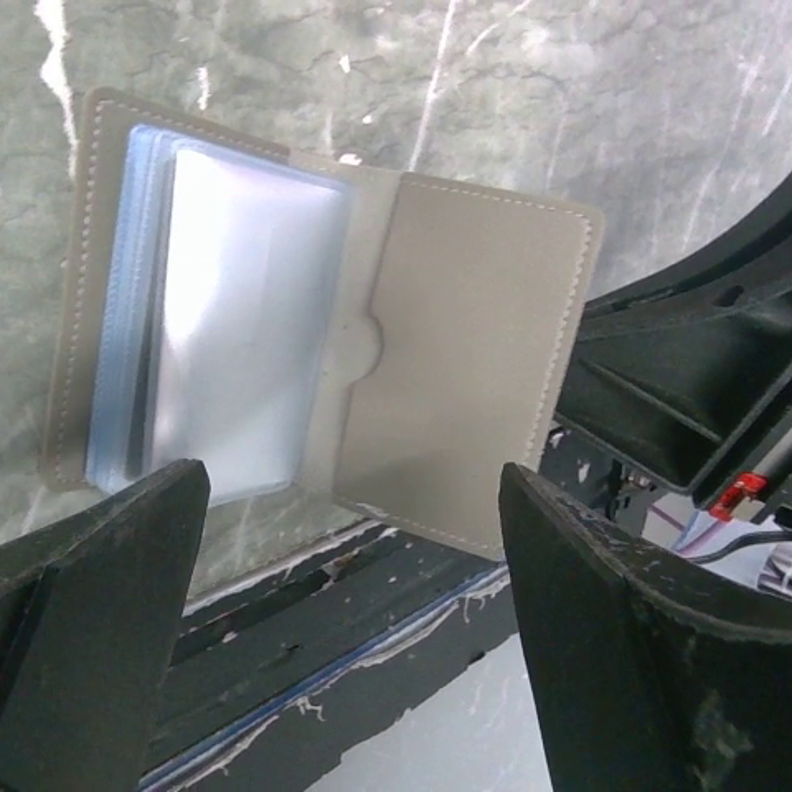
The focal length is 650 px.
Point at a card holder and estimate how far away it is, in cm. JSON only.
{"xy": [347, 330], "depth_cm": 19.6}
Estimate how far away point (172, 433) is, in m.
0.175
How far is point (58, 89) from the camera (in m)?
0.151
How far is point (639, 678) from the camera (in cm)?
8.1
